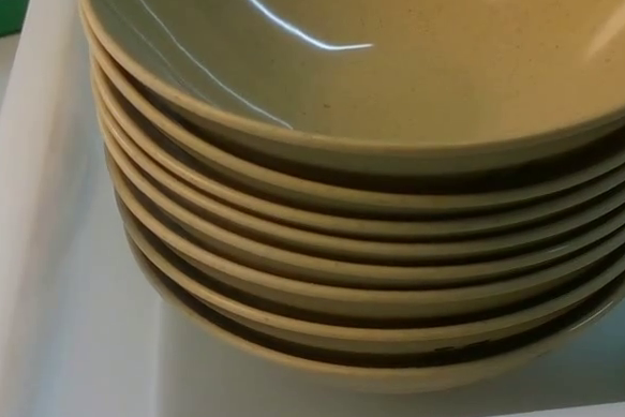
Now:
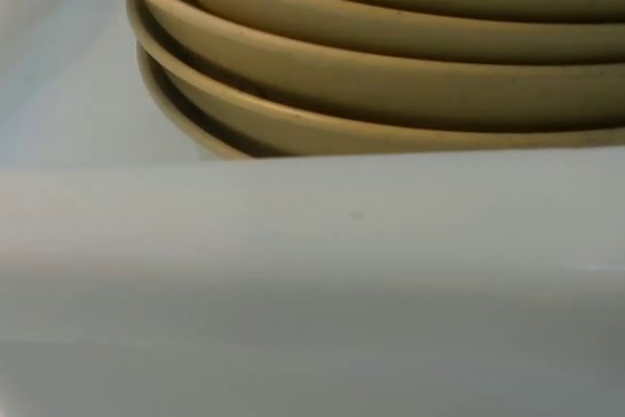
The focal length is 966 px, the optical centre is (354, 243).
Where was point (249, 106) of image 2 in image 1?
[231, 309]
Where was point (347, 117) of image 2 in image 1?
[303, 317]
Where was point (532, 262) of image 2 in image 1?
out of view
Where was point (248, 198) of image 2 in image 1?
out of view
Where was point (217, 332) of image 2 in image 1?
out of view
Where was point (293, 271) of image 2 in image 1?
out of view
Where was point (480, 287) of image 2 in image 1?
out of view
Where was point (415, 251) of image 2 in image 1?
out of view
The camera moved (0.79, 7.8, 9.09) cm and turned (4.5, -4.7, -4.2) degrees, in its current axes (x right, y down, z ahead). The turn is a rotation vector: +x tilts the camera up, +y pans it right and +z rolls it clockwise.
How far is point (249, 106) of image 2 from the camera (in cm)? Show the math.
Same point in image 1: (231, 309)
Lens distortion: small
Without the rotation = (231, 309) rotated by (-4.5, 4.7, 4.2) degrees = (303, 379)
Parallax in y = 379 - 106 = 273 px
Pixels from centre = 379 - 243 = 136 px
Depth = (focal length * move down - pixels from centre * move ahead) / parallax = (966 * 7.8 - 136 * 9.09) / 273 = (7534.8 - 1236.24) / 273 = 6298.56 / 273 = 23.1 cm
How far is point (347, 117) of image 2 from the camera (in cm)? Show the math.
Same point in image 1: (303, 317)
Lens distortion: small
Without the rotation = (303, 317) rotated by (-4.5, 4.7, 4.2) degrees = (374, 393)
Parallax in y = 393 - 117 = 276 px
Pixels from centre = 393 - 243 = 150 px
Depth = (focal length * move down - pixels from centre * move ahead) / parallax = (966 * 7.8 - 150 * 9.09) / 276 = (7534.8 - 1363.5) / 276 = 6171.3 / 276 = 22.4 cm
